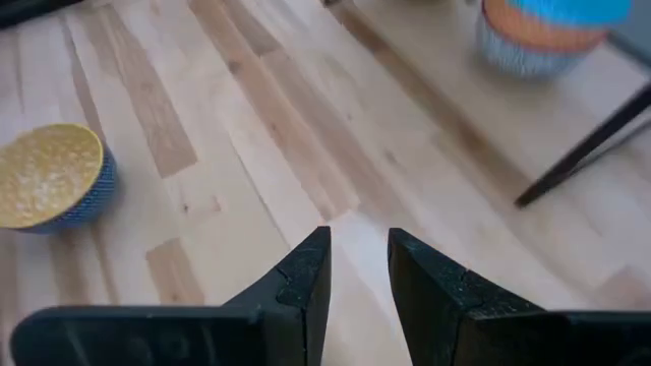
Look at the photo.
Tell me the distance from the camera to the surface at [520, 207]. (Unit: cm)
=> 34.2 centimetres.
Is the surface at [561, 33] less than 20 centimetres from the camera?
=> No.
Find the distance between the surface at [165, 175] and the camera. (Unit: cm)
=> 38.4 centimetres.
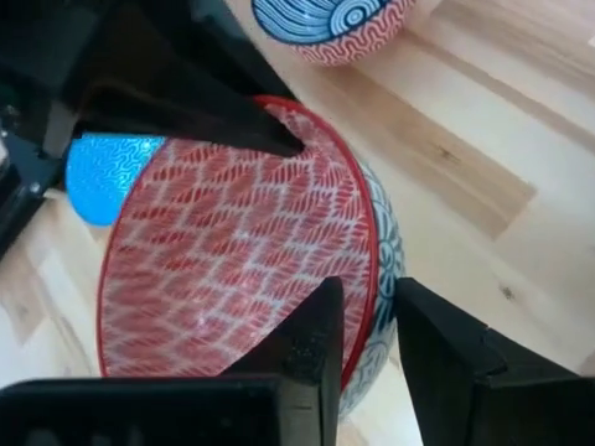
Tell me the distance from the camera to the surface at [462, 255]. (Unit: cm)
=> 22.2 centimetres.
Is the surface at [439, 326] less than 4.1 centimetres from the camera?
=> No.
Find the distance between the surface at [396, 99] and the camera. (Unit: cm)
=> 26.6 centimetres.
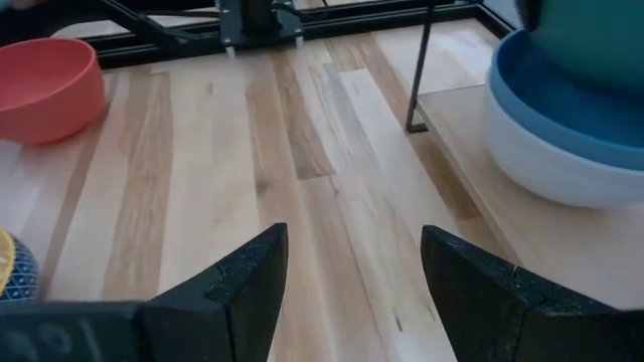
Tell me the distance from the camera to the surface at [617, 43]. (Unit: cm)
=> 17.6 centimetres.
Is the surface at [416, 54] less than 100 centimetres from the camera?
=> Yes.
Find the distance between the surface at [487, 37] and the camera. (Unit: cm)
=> 51.8 centimetres.
